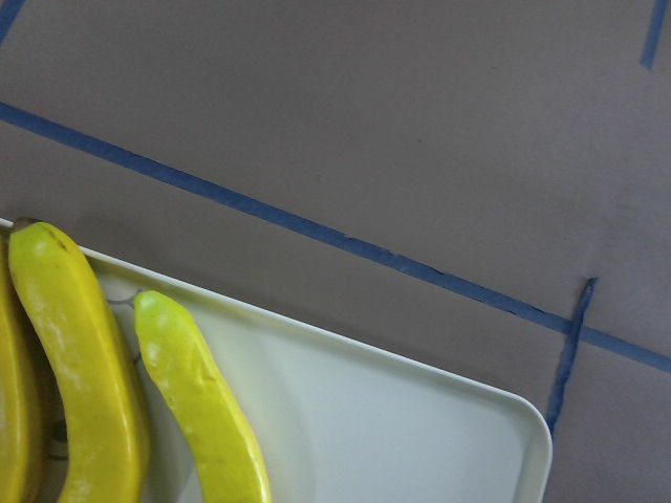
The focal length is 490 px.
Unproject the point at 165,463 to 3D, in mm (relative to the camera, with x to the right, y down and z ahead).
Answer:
(-95, 117, 272)

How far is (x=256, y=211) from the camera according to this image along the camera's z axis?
0.297m

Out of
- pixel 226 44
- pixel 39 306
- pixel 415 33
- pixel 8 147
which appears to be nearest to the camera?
pixel 39 306

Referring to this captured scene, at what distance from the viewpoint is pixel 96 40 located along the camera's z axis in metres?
0.292

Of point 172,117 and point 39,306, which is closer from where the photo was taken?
point 39,306

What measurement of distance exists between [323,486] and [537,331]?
166 mm

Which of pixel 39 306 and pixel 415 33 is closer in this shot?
pixel 39 306

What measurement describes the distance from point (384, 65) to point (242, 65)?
9.2cm

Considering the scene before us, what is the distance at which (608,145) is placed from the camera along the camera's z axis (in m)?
0.346

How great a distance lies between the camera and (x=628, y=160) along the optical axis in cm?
34.7

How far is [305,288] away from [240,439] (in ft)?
0.303

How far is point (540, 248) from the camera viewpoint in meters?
0.327

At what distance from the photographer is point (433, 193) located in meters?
0.318

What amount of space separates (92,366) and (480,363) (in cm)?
22.3

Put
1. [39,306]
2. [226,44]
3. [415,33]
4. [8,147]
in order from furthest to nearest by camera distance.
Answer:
[415,33] > [226,44] > [8,147] > [39,306]

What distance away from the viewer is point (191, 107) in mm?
297

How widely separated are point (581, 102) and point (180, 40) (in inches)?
10.84

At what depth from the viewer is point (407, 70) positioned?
1.069 ft

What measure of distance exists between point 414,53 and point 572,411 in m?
0.258

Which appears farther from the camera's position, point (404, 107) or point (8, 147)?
point (404, 107)

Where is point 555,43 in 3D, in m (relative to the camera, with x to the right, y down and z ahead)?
(0.157, -0.151, 0.349)

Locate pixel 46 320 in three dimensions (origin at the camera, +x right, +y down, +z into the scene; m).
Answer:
(-0.140, 0.032, 0.236)

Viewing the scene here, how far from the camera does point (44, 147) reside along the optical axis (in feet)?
0.919
